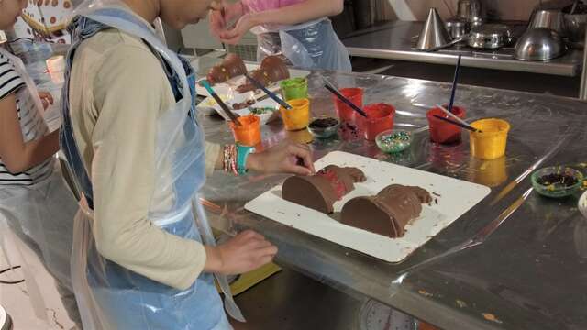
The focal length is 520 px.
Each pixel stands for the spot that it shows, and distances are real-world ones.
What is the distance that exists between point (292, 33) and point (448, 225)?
145 cm

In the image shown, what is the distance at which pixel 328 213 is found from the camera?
44.8 inches

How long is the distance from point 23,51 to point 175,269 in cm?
312

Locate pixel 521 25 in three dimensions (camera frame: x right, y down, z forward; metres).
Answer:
(1.31, -0.80, 2.96)

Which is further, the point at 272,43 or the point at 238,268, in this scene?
the point at 272,43

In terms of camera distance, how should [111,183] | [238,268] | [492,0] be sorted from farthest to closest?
[492,0] → [238,268] → [111,183]

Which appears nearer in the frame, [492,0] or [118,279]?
[118,279]

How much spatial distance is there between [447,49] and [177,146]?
2.21m

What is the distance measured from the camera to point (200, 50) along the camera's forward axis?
4309 millimetres

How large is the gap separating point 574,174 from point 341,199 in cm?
49

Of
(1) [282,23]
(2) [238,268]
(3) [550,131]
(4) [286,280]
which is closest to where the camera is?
(2) [238,268]

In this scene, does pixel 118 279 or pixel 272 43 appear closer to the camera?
pixel 118 279

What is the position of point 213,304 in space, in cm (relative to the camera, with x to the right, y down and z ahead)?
(-17, 29, 107)

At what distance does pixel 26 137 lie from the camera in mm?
1451

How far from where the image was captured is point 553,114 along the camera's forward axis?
1455 mm

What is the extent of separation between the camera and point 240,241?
3.26 feet

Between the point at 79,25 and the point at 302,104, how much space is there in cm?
83

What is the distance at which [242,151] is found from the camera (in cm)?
129

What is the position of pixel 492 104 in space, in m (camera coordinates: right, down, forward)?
(0.61, -0.18, 1.57)

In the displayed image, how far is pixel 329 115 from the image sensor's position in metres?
1.72

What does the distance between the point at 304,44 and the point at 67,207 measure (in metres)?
1.21

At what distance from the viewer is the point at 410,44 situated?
297cm

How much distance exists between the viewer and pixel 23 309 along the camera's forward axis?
2486 millimetres
